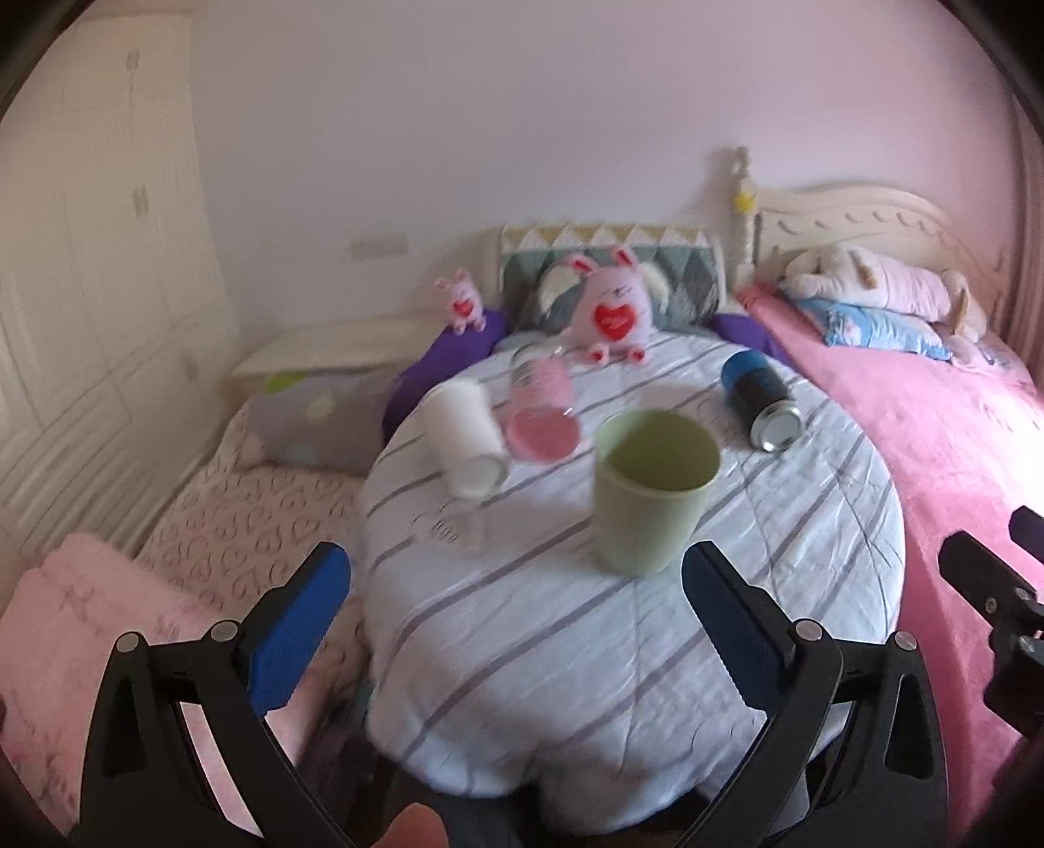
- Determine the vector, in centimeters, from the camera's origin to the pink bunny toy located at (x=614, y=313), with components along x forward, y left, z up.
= (50.4, -13.3, 15.3)
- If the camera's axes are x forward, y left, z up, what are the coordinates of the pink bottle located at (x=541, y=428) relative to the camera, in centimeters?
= (35.6, -2.5, 0.1)
